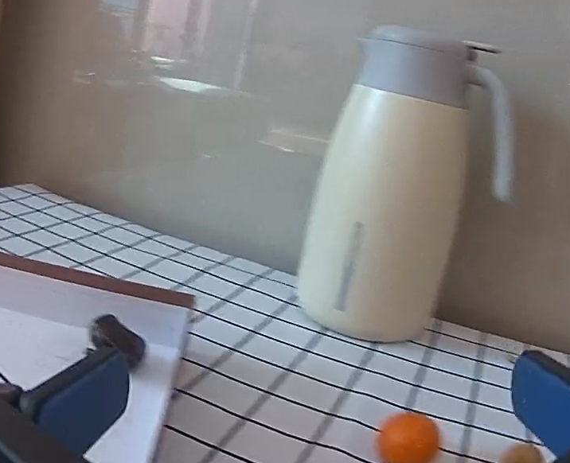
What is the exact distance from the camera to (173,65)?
2.308 feet

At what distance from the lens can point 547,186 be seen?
0.570 m

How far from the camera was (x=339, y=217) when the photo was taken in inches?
20.30

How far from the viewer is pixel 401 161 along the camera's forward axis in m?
0.489

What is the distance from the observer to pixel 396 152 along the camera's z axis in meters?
0.489

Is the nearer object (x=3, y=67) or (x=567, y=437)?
(x=567, y=437)

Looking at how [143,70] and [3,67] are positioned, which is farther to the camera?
[3,67]

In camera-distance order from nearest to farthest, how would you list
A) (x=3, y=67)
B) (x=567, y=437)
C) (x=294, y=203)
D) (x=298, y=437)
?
(x=567, y=437)
(x=298, y=437)
(x=294, y=203)
(x=3, y=67)

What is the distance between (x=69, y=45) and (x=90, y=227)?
0.272m

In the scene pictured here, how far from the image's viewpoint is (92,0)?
2.410 feet

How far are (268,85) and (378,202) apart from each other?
240 mm

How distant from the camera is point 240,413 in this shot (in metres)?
0.386

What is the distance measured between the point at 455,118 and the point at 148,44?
0.415 m

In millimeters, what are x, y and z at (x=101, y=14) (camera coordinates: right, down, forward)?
(-249, -288, 732)

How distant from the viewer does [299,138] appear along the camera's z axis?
2.167 feet

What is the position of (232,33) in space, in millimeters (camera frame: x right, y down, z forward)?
(-63, -233, 670)

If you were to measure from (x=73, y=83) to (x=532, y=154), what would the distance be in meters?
0.593

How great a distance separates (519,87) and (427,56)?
5.94 inches

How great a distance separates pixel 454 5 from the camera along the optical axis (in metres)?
0.574

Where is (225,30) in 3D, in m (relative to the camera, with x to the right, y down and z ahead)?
(-0.072, -0.237, 0.673)

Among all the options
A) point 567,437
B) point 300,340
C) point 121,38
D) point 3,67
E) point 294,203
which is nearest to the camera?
point 567,437

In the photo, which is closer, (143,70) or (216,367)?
(216,367)

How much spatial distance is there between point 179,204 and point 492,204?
0.372 metres
